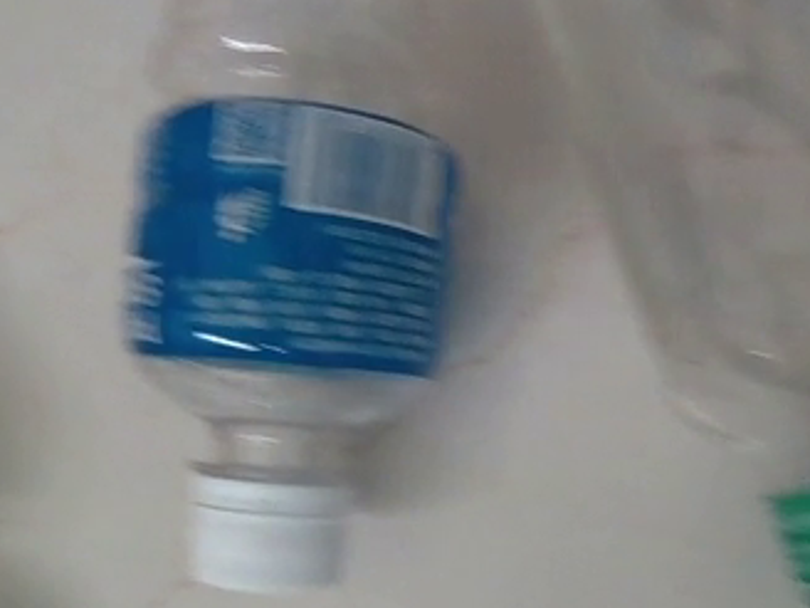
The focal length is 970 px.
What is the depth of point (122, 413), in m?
0.242
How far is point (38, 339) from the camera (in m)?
0.253
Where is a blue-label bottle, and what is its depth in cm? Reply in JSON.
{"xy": [290, 228], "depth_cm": 16.7}
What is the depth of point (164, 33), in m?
0.254
